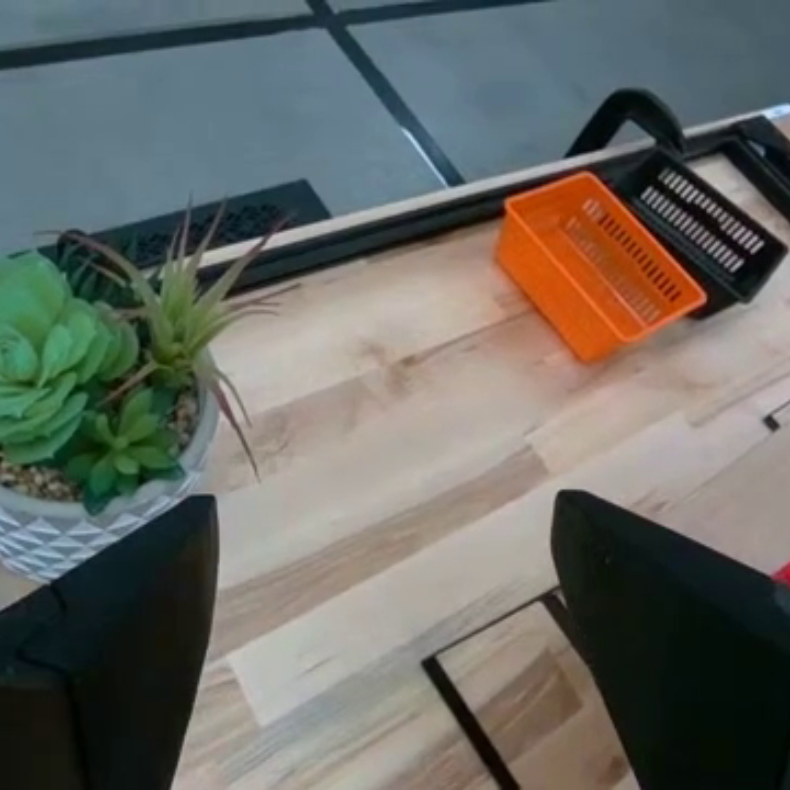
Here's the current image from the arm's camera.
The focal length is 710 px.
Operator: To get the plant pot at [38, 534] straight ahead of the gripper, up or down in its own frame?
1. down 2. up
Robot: 1
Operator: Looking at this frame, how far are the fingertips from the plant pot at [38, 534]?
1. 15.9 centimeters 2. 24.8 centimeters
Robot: 2
